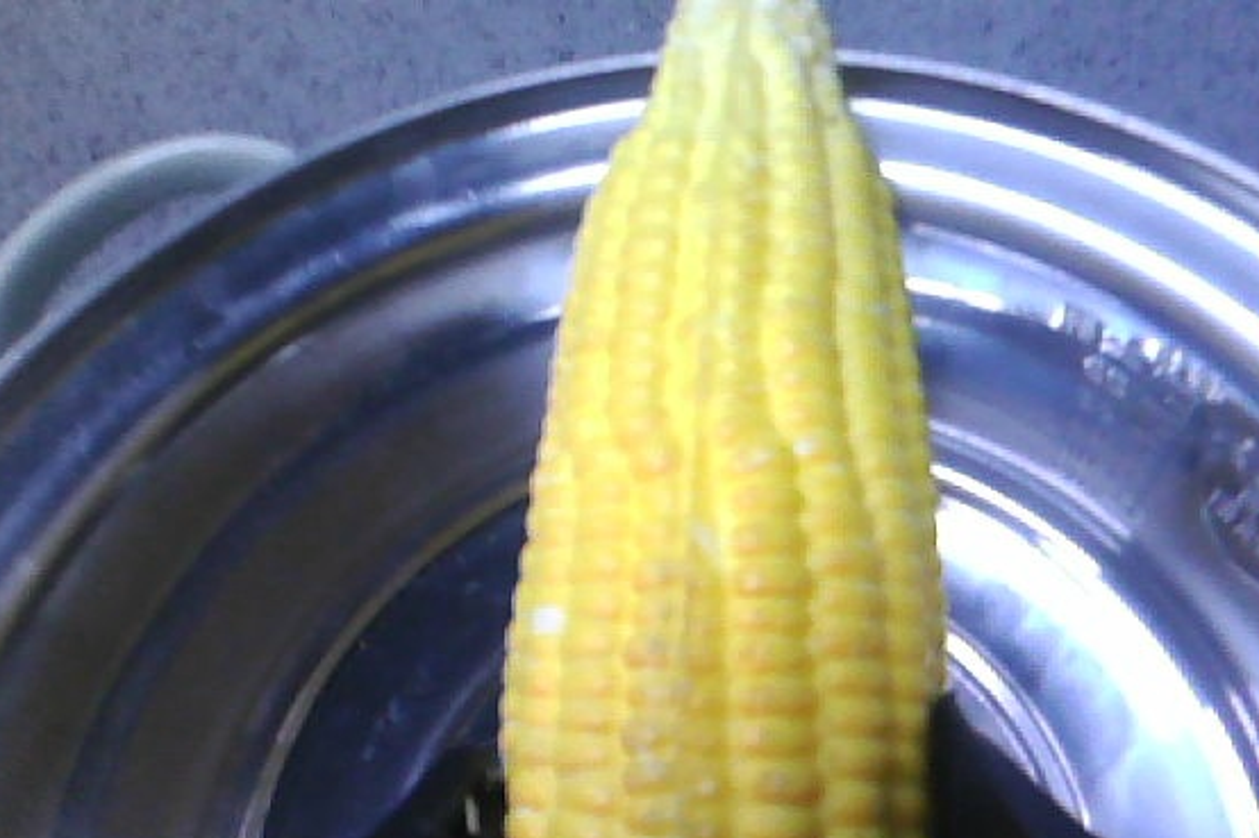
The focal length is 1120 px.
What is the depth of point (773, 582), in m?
0.09
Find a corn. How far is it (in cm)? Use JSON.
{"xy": [726, 664], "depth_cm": 9.0}
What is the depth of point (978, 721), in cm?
20.8
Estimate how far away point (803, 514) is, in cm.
9.7
